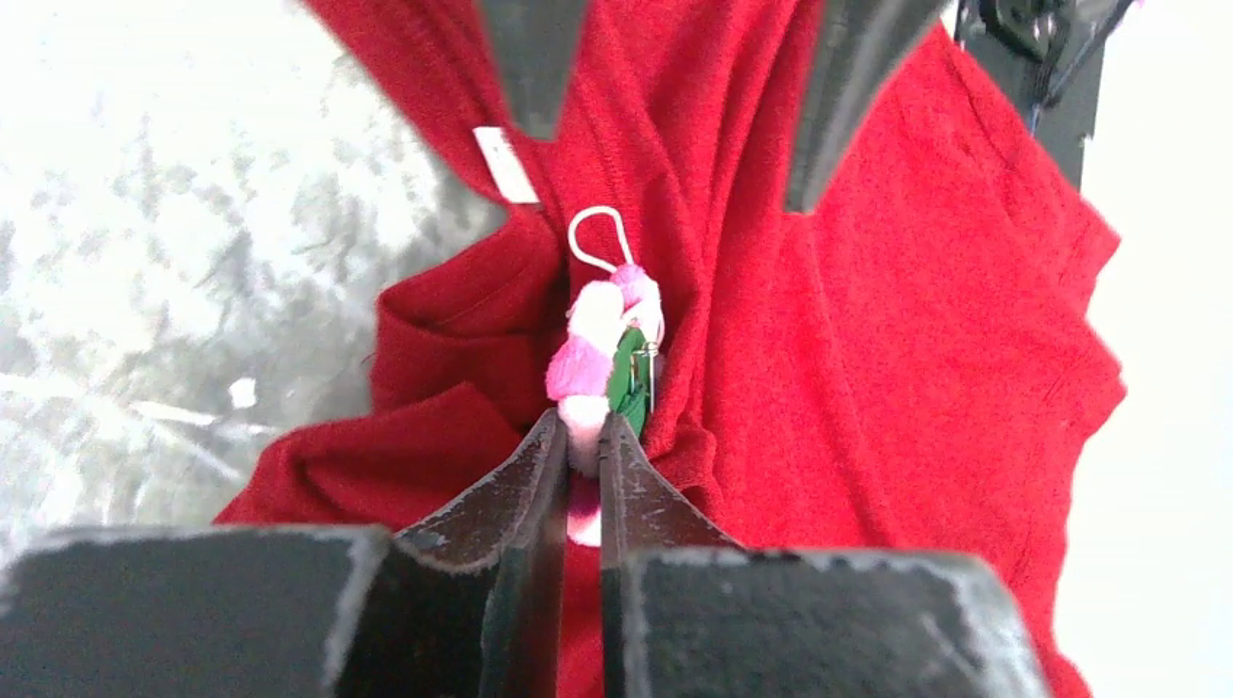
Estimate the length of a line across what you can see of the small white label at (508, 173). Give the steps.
Actual size ≈ 2.4 cm
Edge pixels: (487, 127), (522, 202)
Size in pixels = √((522 − 487)² + (202 − 127)²) = 83 px
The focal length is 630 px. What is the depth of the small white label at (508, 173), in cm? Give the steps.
Depth = focal length × actual size / size in pixels = 630 × 2.4 / 83 = 18.2 cm
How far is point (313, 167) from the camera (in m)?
0.174
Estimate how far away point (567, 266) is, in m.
0.192
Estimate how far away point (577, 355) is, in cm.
13.8
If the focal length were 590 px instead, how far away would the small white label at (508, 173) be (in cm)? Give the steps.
Depth = focal length × actual size / size in pixels = 590 × 2.4 / 83 = 17.1 cm
